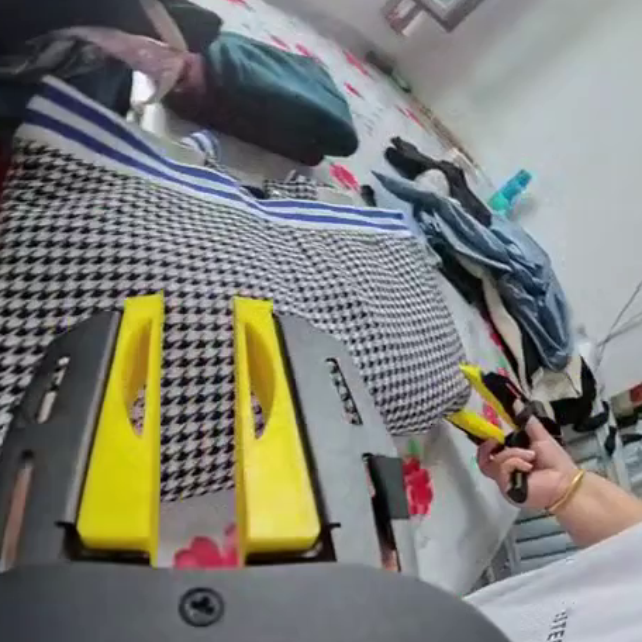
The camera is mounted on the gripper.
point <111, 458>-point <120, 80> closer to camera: point <111, 458>
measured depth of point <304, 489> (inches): 2.9
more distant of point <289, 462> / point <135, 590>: point <289, 462>
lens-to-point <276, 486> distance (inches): 2.9
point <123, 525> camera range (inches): 2.3
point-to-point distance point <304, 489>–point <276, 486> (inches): 0.2
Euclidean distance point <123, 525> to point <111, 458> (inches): 0.6
